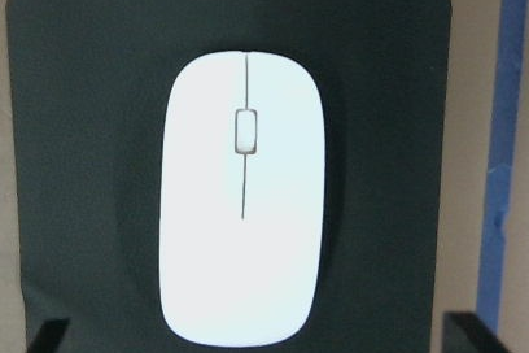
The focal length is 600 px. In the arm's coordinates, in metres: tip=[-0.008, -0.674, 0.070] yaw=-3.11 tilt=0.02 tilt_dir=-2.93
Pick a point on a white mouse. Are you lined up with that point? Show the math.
White mouse: at (243, 195)
Going straight down, the gripper lands at: (241, 257)
Gap right in the image ~ 0.001 m
Gap up in the image ~ 0.024 m
Image right, in the arm's axes = (cos(yaw), sin(yaw)) = (cos(-3.11), sin(-3.11)) = (-1.000, -0.032)
Image up, in the arm's axes = (-sin(yaw), cos(yaw)) = (0.032, -1.000)
Move = gap right * image right + gap up * image up = 0.001 * (-1.000, -0.032) + 0.024 * (0.032, -1.000) = (0.000, -0.024) m
Goal = tip + move = (-0.008, -0.674) + (0.000, -0.024) = (-0.008, -0.698) m
Distance to move = sqrt(0.000**2 + (-0.024)**2) = 0.024 m
Lined up (within 0.02 m)? 0.024 >= 0.02, so no
